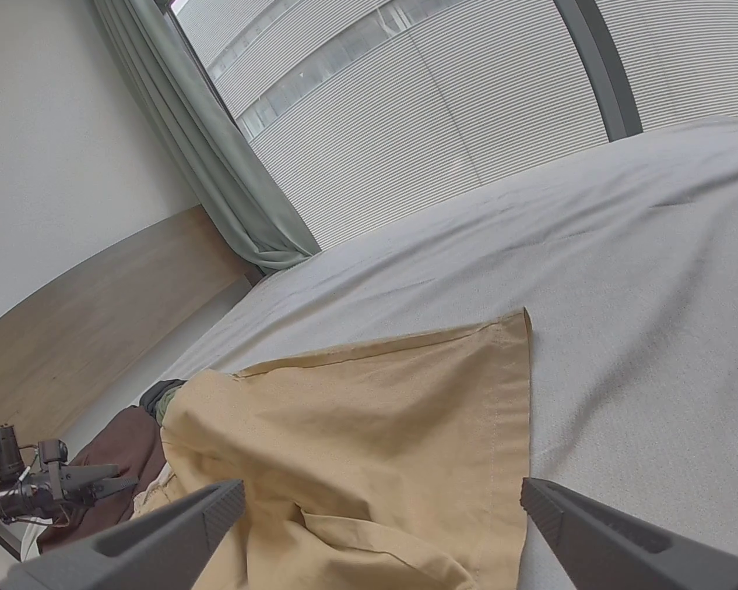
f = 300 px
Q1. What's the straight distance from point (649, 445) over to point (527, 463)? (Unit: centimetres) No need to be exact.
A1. about 7 cm

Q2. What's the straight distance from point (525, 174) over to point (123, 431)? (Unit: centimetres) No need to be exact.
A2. about 117 cm

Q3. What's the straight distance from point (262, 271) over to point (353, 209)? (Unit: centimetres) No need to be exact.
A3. about 55 cm

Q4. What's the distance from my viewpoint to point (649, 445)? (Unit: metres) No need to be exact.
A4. about 0.11 m

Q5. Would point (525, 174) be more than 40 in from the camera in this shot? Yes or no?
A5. no

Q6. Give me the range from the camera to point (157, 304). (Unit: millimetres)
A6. about 995 mm

